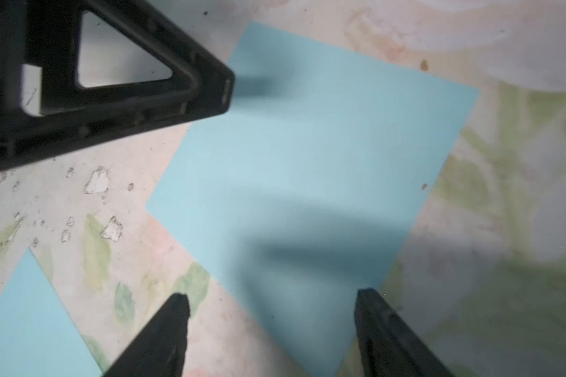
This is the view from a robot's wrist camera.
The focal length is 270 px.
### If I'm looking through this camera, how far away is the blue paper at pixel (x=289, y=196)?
It's about 12.0 cm away.

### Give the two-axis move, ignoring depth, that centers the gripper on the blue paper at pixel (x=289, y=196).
About 1.0 cm right and 1.7 cm up.

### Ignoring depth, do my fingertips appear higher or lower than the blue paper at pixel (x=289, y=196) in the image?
The fingertips are lower in the image.

